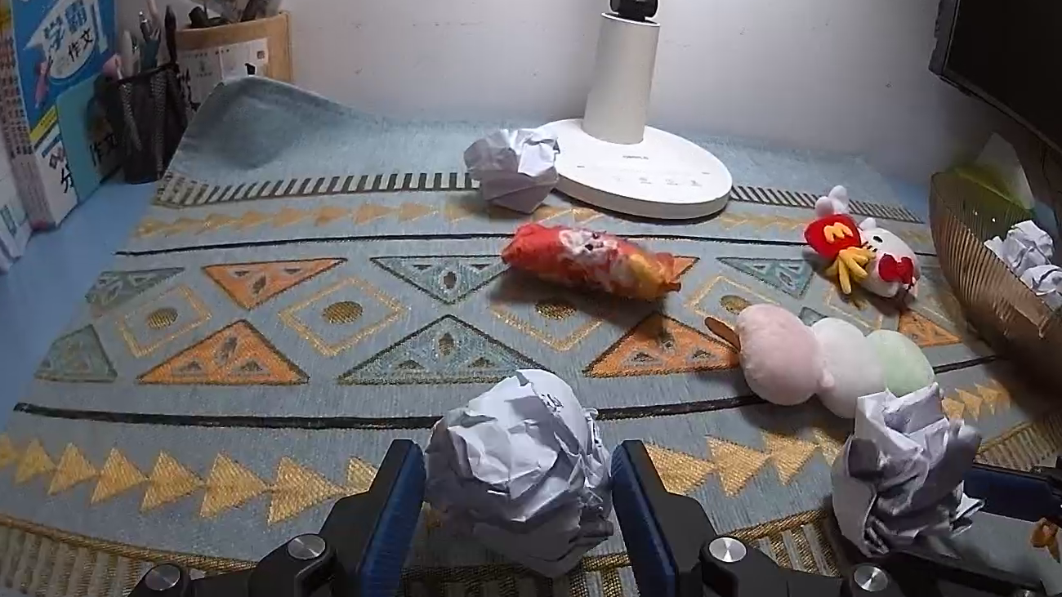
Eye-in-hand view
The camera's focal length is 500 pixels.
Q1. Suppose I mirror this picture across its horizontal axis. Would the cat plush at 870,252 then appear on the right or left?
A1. Right.

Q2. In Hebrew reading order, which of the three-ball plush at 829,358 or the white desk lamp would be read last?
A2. The white desk lamp.

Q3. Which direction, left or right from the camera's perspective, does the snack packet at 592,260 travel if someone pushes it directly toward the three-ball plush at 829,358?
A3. Right.

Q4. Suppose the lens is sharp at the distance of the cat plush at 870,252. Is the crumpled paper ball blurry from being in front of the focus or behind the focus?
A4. In front of the focus.

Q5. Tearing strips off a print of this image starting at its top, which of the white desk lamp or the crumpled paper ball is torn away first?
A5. The white desk lamp.

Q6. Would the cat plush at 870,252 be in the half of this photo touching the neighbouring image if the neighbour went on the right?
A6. Yes.

